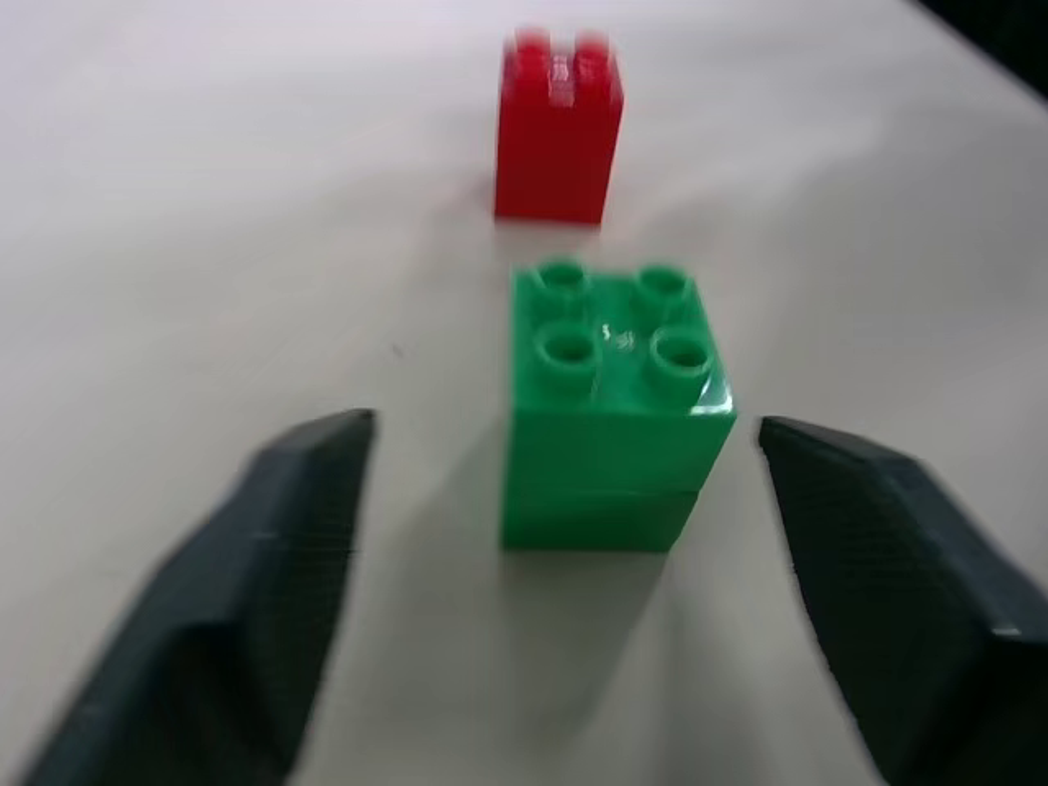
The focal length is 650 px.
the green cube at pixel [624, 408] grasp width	0.032 metres
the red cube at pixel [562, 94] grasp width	0.032 metres
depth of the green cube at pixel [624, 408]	0.093 metres
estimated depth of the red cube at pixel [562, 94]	0.170 metres
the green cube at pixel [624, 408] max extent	0.047 metres
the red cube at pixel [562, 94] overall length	0.048 metres
